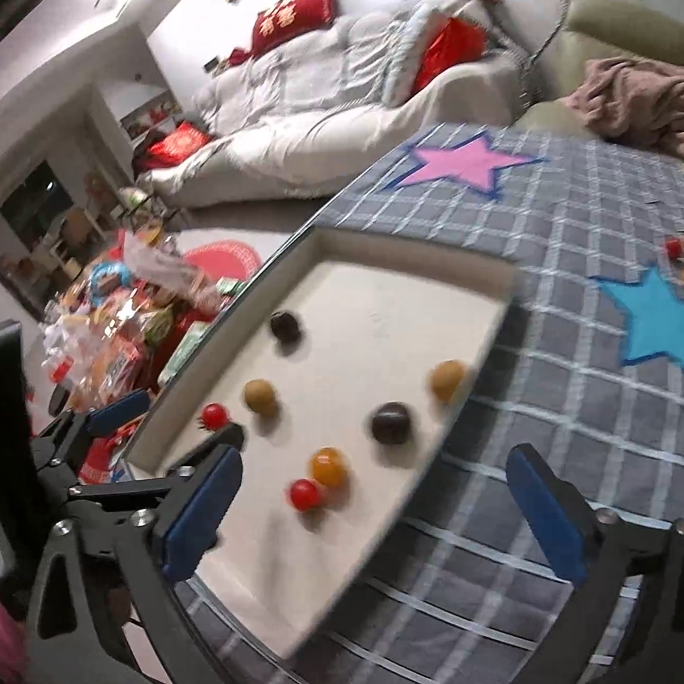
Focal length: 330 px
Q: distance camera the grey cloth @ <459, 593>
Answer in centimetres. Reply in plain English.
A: Along the camera's viewing axis, the grey cloth @ <459, 593> is 13.5cm out.
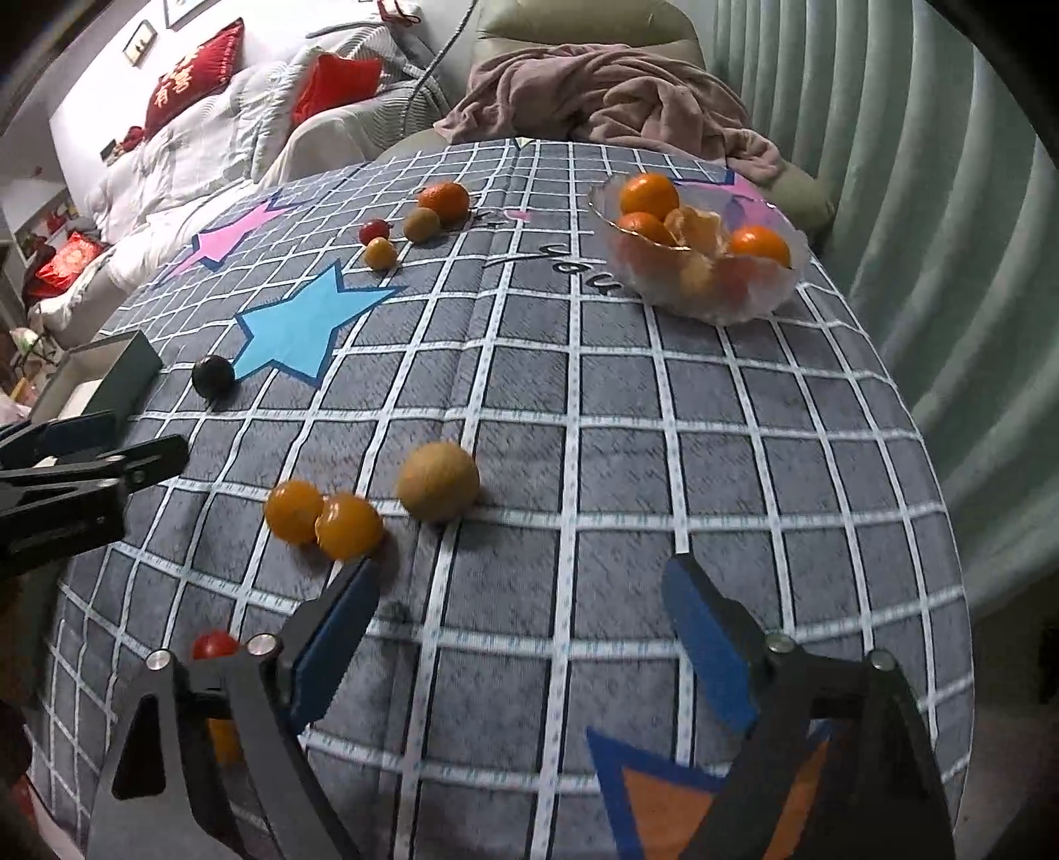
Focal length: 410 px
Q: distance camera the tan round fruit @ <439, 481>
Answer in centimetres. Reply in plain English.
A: Along the camera's viewing axis, the tan round fruit @ <439, 481> is 12.3cm out.
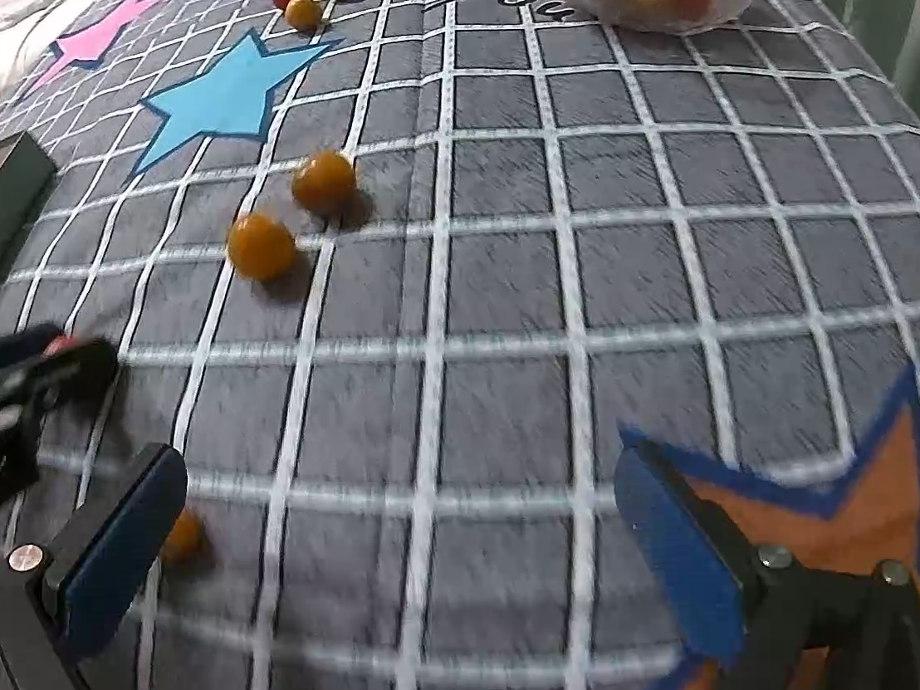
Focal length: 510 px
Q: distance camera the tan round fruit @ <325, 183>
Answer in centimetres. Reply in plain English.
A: Along the camera's viewing axis, the tan round fruit @ <325, 183> is 16.7cm out.
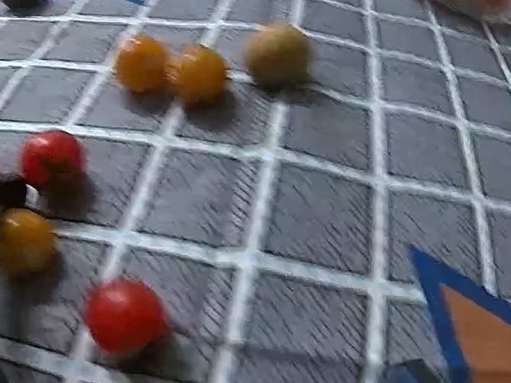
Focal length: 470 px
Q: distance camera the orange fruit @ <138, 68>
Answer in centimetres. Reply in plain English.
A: Along the camera's viewing axis, the orange fruit @ <138, 68> is 17.1cm out.
